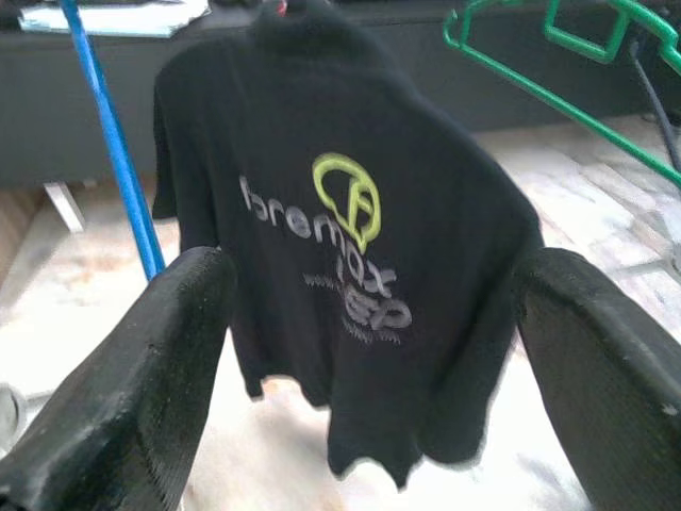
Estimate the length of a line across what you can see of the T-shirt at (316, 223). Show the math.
Real size ≈ 39.2 cm
Edge pixels: (161, 68), (492, 399)
Size in the image = √((492 − 161)² + (399 − 68)²) = 468 px
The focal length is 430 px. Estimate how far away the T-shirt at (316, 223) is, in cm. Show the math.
Depth = focal length × real size / size in the image = 430 × 39.2 / 468 = 36.0 cm
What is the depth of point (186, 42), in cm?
88.4
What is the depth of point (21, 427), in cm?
53.5
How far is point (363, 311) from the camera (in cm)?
37.8
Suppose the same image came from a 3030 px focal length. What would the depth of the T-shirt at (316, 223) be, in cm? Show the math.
Depth = focal length × real size / size in the image = 3030 × 39.2 / 468 = 253.8 cm
